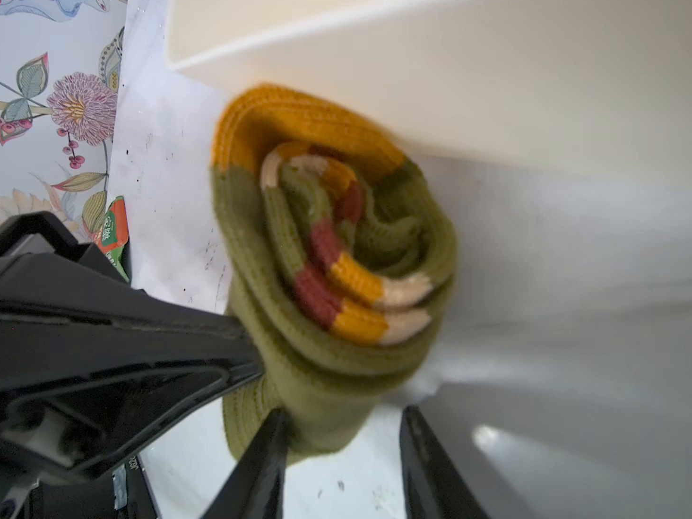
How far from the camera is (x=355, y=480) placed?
123mm

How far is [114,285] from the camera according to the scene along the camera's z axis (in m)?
0.099

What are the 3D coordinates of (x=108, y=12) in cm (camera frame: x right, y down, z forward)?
(-34.0, -33.2, 43.2)

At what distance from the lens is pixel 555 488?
80mm

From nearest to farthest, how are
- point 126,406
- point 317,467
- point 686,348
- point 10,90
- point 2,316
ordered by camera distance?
point 686,348, point 2,316, point 126,406, point 317,467, point 10,90

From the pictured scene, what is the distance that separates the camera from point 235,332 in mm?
98

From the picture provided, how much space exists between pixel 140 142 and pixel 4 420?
328 millimetres

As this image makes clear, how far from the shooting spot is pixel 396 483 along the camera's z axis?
0.362 feet

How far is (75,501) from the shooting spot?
26.9 centimetres

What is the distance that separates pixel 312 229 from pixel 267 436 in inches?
1.95

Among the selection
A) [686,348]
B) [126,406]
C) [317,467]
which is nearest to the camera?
[686,348]

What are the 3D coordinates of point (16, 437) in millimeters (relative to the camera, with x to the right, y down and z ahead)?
(-92, 46, 89)

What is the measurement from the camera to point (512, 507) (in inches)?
3.39

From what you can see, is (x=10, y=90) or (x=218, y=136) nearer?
(x=218, y=136)

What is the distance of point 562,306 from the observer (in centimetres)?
7.7

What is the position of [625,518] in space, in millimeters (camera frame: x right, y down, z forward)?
(59, 51, 71)

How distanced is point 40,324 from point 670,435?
5.90 inches

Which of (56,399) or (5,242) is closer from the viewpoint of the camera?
(56,399)

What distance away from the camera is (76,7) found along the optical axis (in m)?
0.410

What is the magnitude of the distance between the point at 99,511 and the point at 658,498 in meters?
0.390

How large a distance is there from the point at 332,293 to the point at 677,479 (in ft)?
0.250

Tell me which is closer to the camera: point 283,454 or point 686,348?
point 686,348
